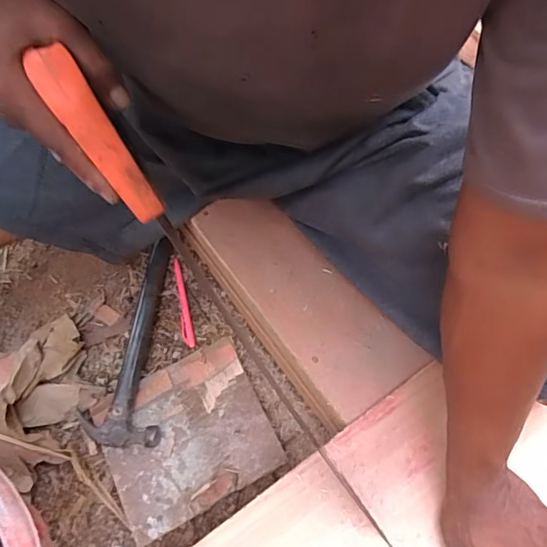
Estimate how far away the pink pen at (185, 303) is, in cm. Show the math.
Edge pixels: (174, 257), (191, 348)
Actual size parallel to the image plane ≈ 12.9 cm
Apparent size = sqrt((191 - 174)^2 + (348 - 257)^2) = 93 px
Focal length ≈ 480 px
Distance = focal length * actual size / apparent size = 480 * 12.9 / 93 = 66.6 cm
